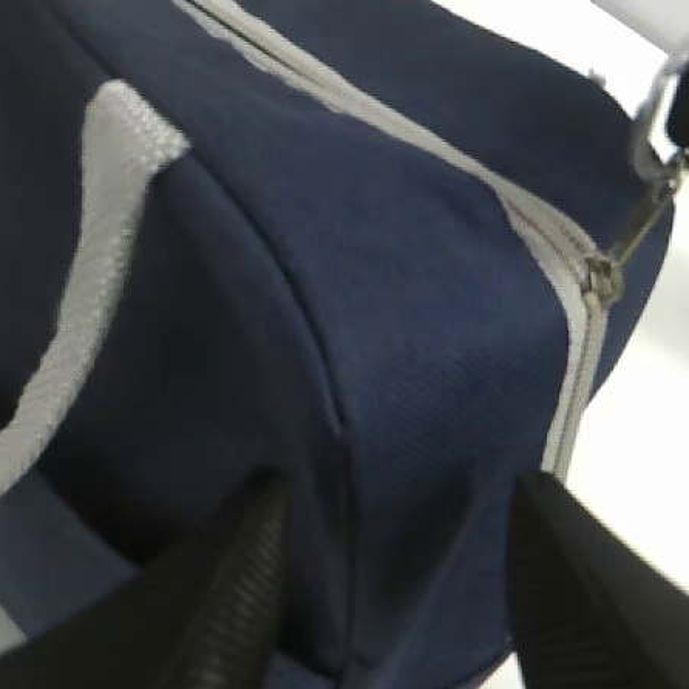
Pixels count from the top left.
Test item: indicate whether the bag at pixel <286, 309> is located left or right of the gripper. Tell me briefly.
Confirmed: left.

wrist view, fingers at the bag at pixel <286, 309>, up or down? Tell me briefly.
Direction: up.

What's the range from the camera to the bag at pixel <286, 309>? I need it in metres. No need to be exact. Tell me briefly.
Close to 0.10 m.

